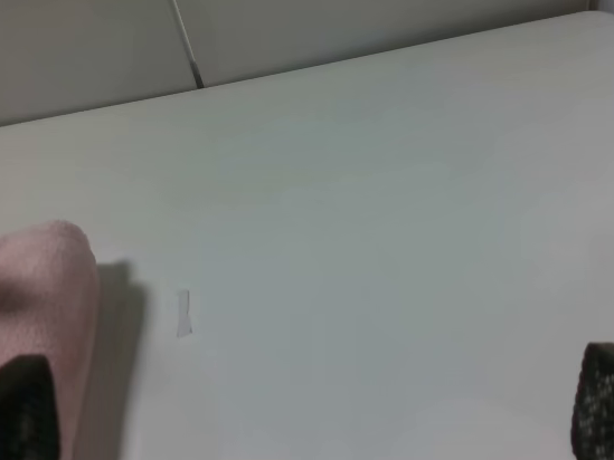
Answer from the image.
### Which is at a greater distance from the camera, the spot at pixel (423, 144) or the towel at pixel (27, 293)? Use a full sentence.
Ranking the spot at pixel (423, 144) and the towel at pixel (27, 293) by depth, the farther comes out as the spot at pixel (423, 144).

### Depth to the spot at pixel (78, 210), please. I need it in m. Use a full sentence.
The spot at pixel (78, 210) is at a depth of 0.588 m.

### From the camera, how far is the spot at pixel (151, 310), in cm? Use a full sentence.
The distance from the camera to the spot at pixel (151, 310) is 49.2 cm.

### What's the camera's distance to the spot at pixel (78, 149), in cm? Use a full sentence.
The camera sees the spot at pixel (78, 149) at a depth of 65.5 cm.

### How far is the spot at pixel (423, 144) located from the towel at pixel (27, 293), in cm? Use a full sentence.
The estimated distance from the towel at pixel (27, 293) to the spot at pixel (423, 144) is 32.5 cm.

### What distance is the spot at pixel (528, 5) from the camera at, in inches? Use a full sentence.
The distance between the lens and the spot at pixel (528, 5) is 26.7 in.

